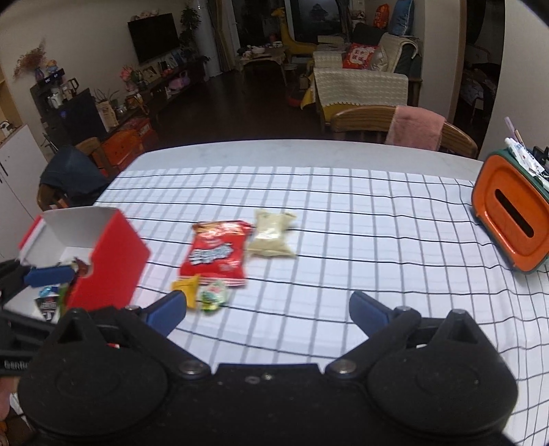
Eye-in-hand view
The scene depth at the point at (247,42) is 378.0 cm.
The photo places the red box at (110,271) at a depth of 31.1 cm.
A string stretched from the point at (433,242) to the red box at (110,271) would measure 49.2 cm.
